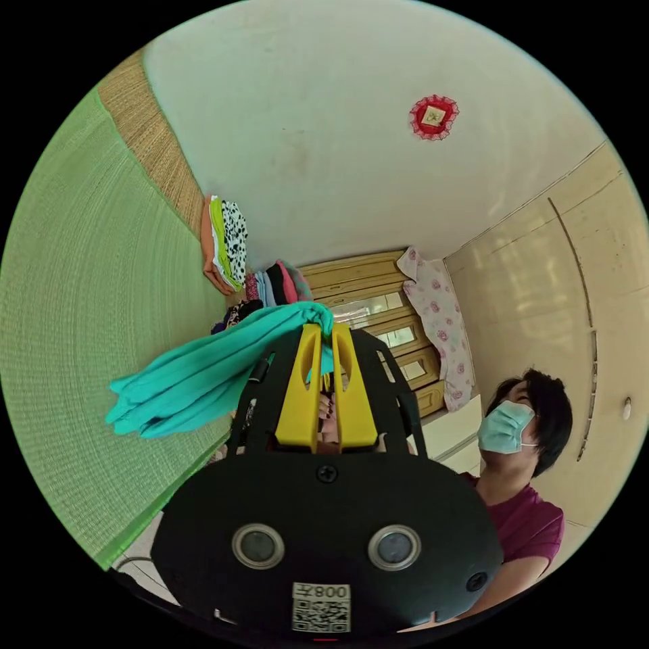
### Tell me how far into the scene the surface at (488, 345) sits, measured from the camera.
Roughly 220.7 cm.

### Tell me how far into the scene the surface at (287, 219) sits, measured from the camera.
Roughly 118.3 cm.

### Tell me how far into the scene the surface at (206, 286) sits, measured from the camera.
Roughly 68.8 cm.

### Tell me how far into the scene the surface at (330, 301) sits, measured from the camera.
Roughly 192.5 cm.

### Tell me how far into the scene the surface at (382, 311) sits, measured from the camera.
Roughly 199.2 cm.

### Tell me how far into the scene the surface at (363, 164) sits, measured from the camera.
Roughly 82.2 cm.

